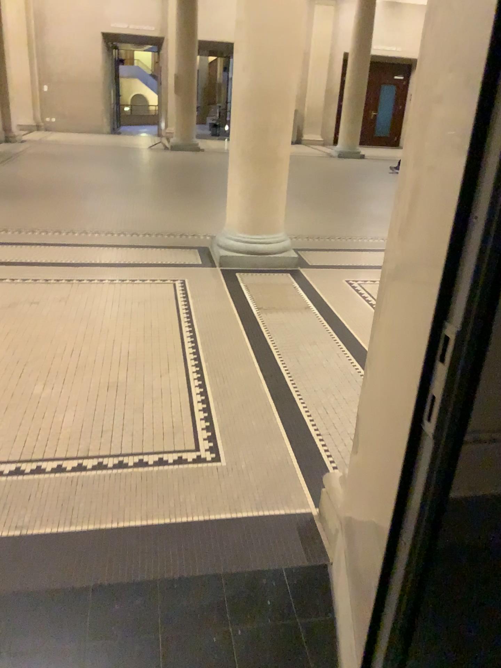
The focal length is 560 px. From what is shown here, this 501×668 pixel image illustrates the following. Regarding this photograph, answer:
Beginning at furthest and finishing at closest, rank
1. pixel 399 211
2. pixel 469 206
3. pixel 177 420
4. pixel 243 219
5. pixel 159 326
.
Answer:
pixel 243 219 → pixel 159 326 → pixel 177 420 → pixel 399 211 → pixel 469 206

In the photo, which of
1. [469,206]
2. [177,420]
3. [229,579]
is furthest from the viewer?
[177,420]

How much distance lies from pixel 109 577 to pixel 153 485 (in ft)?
1.47

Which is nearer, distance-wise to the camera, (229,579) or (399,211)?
(399,211)

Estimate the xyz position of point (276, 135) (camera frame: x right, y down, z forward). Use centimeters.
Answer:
(23, -159, 463)

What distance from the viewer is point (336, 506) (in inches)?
74.6

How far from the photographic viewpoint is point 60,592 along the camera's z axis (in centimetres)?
166

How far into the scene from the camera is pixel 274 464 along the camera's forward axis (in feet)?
7.56

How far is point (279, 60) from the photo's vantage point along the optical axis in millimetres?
4398

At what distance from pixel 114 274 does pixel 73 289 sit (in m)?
0.48

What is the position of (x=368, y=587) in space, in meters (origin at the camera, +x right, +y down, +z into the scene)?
(0.27, 0.59, 1.25)

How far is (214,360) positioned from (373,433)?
189cm

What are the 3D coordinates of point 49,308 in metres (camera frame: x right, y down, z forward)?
(-1.36, -0.13, 3.77)

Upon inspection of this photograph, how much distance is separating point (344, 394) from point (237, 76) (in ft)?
9.52

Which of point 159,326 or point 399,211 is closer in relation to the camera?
point 399,211

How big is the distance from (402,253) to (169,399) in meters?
1.80

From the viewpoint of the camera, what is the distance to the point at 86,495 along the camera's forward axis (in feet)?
6.73

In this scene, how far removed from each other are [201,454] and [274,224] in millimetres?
2984

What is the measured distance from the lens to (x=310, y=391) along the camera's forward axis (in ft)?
9.56

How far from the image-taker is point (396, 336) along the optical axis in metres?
1.17

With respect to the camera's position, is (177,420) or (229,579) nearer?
(229,579)

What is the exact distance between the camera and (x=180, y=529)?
1927 millimetres

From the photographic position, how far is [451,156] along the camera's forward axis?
0.85m
